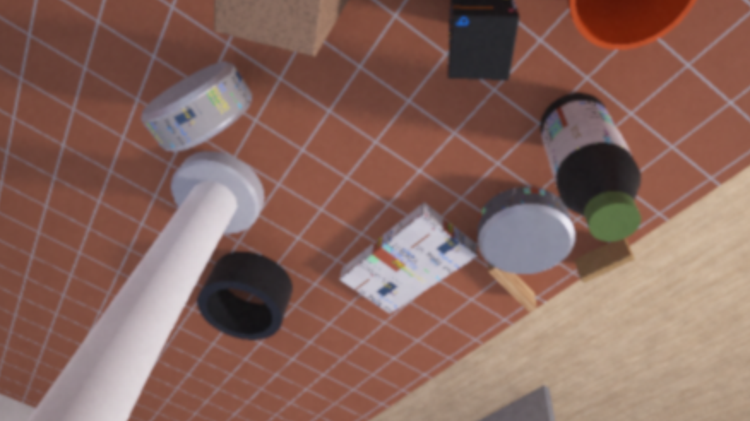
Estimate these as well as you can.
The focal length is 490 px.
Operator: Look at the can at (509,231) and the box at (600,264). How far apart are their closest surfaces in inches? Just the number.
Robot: 1.3
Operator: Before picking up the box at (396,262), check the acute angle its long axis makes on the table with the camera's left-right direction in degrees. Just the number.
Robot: 49
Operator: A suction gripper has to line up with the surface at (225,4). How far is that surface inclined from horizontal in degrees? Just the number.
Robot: 1
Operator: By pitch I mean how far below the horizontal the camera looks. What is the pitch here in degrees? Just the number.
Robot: 52
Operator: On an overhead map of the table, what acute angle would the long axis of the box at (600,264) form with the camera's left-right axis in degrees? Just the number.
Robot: 44
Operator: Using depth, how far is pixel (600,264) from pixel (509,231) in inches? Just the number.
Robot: 4.0
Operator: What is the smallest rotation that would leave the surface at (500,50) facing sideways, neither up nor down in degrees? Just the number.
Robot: 90
